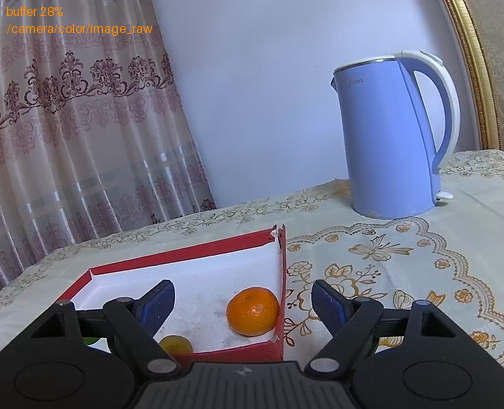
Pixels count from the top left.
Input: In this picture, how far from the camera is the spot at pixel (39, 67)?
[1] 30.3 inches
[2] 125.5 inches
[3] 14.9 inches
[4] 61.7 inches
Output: [1]
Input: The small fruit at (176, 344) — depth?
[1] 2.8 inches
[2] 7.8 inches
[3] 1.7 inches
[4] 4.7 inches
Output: [2]
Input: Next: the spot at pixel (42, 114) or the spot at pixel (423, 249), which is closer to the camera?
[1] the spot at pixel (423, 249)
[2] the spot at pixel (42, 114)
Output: [1]
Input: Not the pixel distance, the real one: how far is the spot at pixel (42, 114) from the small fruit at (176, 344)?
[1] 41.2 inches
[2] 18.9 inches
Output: [1]
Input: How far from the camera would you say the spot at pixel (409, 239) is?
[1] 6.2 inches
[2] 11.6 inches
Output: [2]
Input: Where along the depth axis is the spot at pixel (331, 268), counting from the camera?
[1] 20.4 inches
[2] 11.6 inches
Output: [2]
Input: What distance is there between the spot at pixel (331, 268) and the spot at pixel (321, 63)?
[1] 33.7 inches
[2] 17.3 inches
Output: [1]
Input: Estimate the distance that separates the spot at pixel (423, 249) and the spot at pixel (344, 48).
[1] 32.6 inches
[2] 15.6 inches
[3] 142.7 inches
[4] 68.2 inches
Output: [1]
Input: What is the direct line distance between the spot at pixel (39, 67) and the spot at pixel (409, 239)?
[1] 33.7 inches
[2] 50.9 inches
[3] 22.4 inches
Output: [2]
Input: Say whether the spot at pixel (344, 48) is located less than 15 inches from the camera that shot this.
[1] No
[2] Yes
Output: [1]
